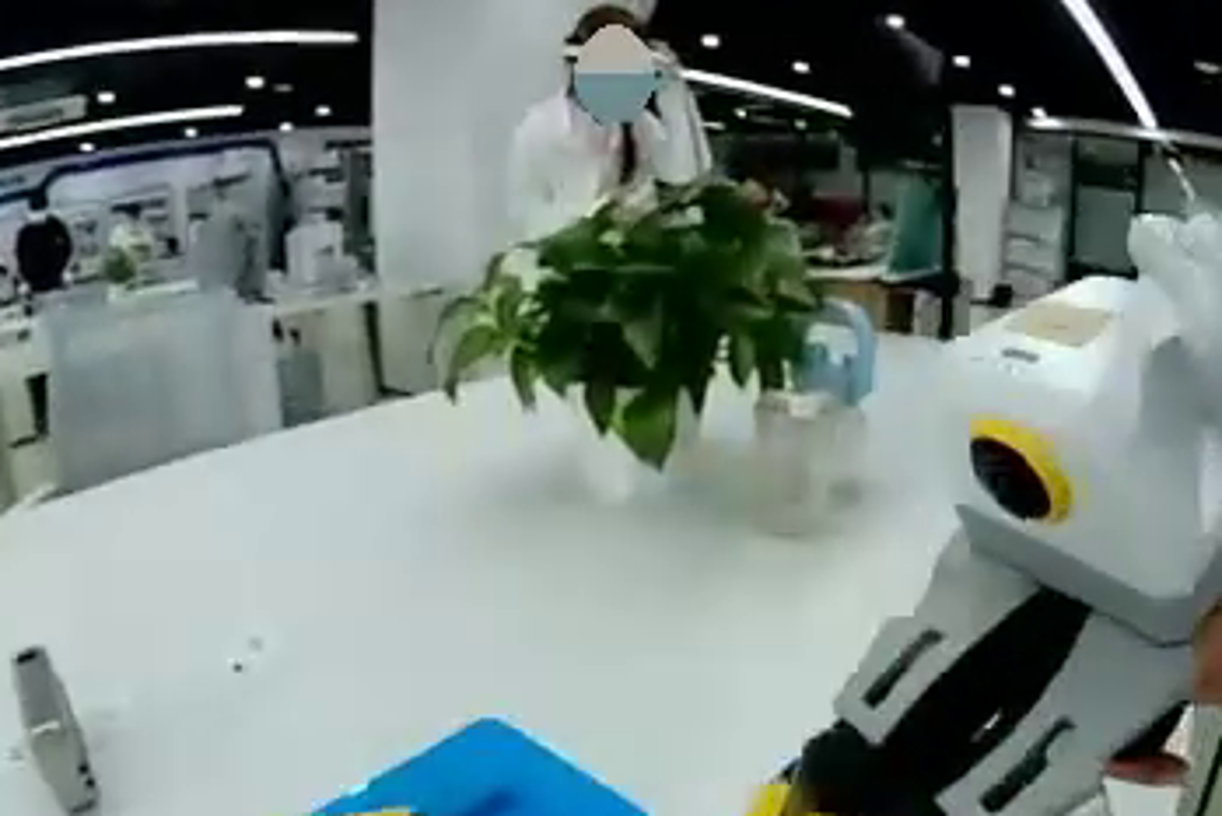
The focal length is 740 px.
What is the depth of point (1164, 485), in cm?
10.7
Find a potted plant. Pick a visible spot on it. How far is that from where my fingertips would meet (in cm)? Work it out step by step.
Where the fingertips would meet: pixel (637, 806), depth ≈ 11.6 cm
Potted plant: pixel (621, 313), depth ≈ 66.1 cm
Ahead = object depth - fingertip depth = 66.1 - 11.6 = 54.5 cm
Right of the fingertips ≈ 0.1 cm
Down from the fingertips ≈ -19.2 cm
Total distance = sqrt(ahead^2 + right^2 + down^2) = sqrt(54.5^2 + 0.1^2 + (-19.2)^2) = 57.8 cm
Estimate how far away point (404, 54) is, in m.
3.23
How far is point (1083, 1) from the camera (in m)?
3.12
